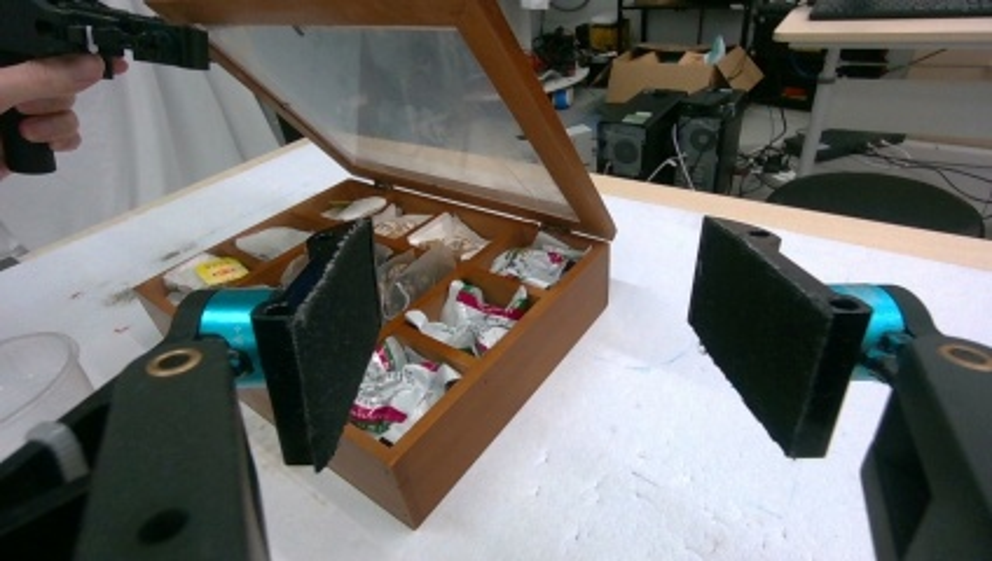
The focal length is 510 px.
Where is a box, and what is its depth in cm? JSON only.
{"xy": [663, 66], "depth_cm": 235.9}
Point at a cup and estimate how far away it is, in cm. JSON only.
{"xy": [31, 356], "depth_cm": 23.2}
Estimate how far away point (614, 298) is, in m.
0.359
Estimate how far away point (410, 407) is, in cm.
23.4
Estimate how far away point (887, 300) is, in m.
0.082
